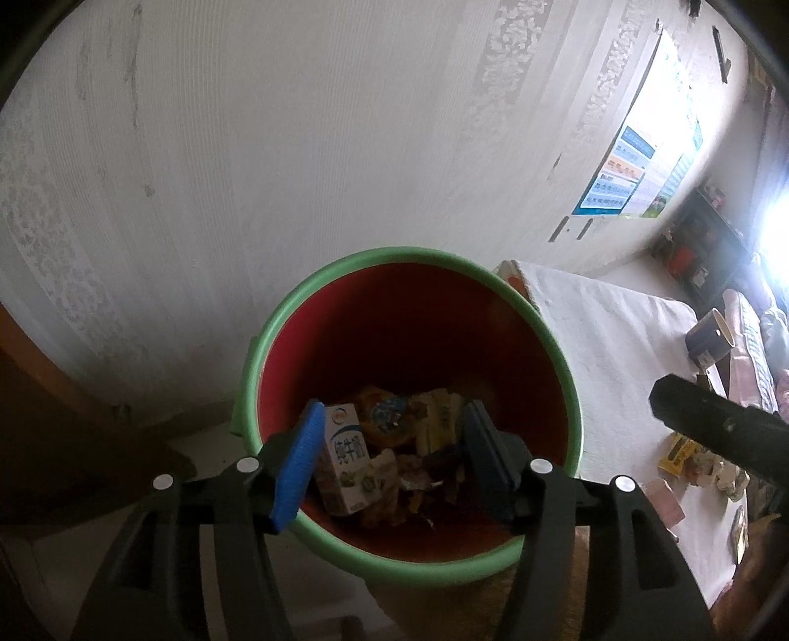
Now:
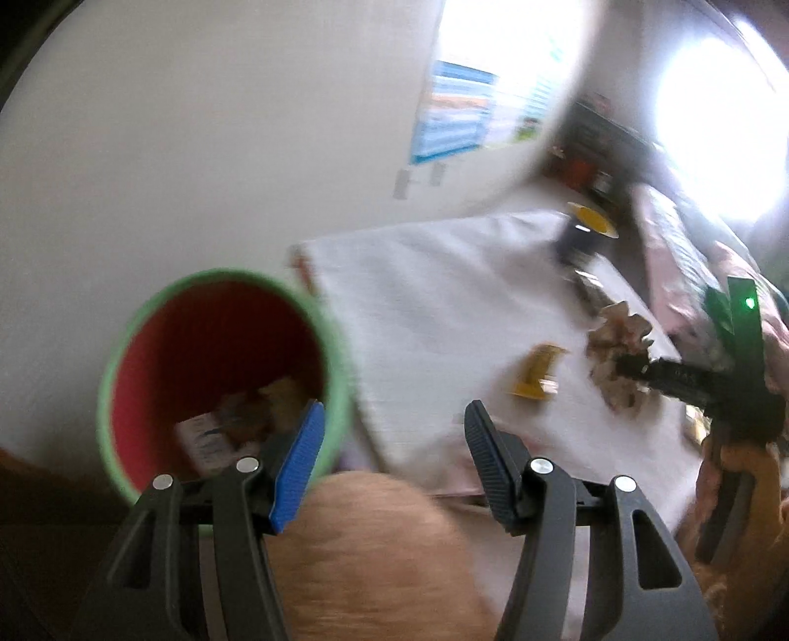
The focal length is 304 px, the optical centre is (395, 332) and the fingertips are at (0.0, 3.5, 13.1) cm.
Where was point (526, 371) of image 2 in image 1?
[674, 451]
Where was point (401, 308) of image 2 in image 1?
[601, 366]
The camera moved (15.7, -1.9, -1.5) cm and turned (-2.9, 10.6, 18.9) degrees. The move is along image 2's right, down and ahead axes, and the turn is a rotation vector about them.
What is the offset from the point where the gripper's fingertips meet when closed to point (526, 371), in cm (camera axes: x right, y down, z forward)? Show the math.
Same point in image 1: (674, 451)
Lens distortion: too large to triangulate
Estimated depth: about 27.7 cm
Right of the camera: about 12.9 cm
Down from the camera: about 3.8 cm
Offset = (right, down, depth) - fingertips = (12.9, 3.8, 27.7) - (0.0, 3.5, 13.1) = (12.9, 0.3, 14.6) cm
Would closing now pinch that exact spot? no
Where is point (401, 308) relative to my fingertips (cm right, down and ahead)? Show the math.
Same point in image 1: (601, 366)
Lens distortion: too large to triangulate
Estimated depth: about 31.6 cm
Right of the camera = (x - centre x) * depth / focal length = (401 - 395) * 31.6 / 304 = 0.6 cm
Down from the camera = (y - centre y) * depth / focal length = (308 - 332) * 31.6 / 304 = -2.5 cm
Offset = (right, down, depth) - fingertips = (0.6, -2.5, 31.6) - (0.0, 3.5, 13.1) = (0.6, -6.0, 18.5) cm
Would closing now pinch that exact spot? no
